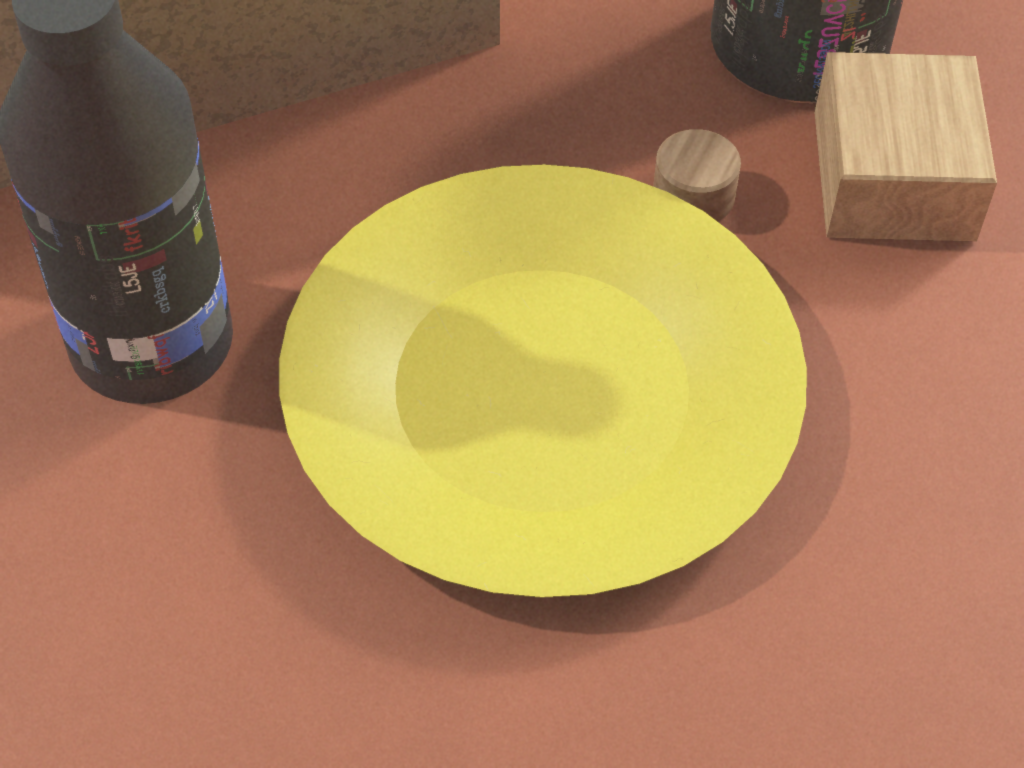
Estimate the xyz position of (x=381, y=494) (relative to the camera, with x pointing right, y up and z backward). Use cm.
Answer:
(-4.4, -3.7, -61.9)

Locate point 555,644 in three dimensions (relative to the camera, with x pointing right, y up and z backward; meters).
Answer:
(0.014, -0.085, -0.602)

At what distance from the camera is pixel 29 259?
2.268 feet

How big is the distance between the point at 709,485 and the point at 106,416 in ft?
0.702

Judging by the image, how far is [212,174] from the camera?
0.716 meters

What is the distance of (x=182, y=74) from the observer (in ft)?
2.302

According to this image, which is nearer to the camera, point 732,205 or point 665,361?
point 665,361

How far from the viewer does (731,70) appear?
2.437 feet

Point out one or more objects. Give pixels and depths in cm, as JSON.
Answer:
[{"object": "plate", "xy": [542, 380], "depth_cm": 65.7}, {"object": "block", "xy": [903, 147], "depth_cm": 68.0}]

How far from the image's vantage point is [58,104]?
0.547 m

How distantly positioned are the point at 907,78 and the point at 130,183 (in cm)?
30.6

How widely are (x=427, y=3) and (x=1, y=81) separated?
0.167 metres

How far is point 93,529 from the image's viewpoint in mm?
625

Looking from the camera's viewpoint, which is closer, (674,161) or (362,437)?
(362,437)

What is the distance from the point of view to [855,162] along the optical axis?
67.6 cm

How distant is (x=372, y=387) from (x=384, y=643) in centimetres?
9.7

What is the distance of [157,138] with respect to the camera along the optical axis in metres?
0.563

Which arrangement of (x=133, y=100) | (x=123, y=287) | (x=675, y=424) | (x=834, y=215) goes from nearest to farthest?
(x=133, y=100), (x=123, y=287), (x=675, y=424), (x=834, y=215)
